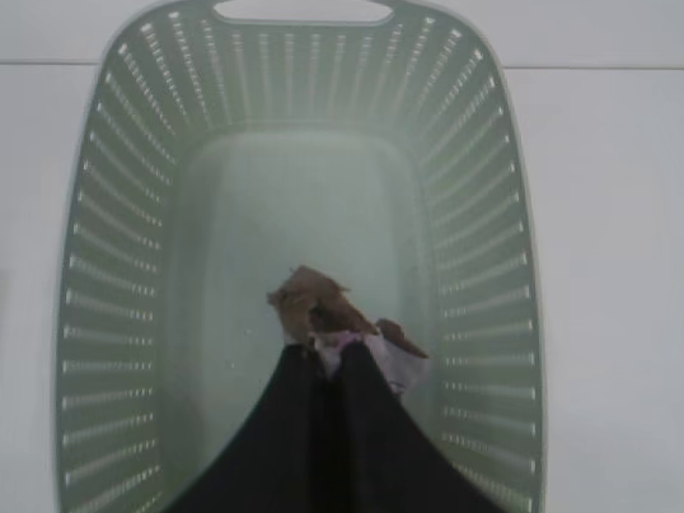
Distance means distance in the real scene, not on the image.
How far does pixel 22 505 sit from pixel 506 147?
252 millimetres

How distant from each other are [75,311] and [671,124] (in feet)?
1.003

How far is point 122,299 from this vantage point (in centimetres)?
24.7

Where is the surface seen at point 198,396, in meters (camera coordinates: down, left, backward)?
(0.063, 0.065, -0.284)

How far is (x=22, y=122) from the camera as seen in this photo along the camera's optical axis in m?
0.308

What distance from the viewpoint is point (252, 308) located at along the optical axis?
29.5 cm

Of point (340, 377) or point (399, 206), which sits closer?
point (340, 377)

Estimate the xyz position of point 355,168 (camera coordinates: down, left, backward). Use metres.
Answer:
(-0.044, -0.007, -0.314)

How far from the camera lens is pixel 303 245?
304 mm

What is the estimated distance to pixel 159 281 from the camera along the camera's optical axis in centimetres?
28.3

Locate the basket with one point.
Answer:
[111,335]

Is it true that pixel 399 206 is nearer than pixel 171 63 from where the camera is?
No

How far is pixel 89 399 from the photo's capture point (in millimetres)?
212

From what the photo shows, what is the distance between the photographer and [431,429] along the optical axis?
0.283 meters

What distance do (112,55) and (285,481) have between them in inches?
7.69

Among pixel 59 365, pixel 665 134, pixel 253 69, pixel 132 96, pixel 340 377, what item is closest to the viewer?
pixel 340 377

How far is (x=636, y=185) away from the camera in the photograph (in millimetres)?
327

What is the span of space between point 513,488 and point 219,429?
0.429 ft
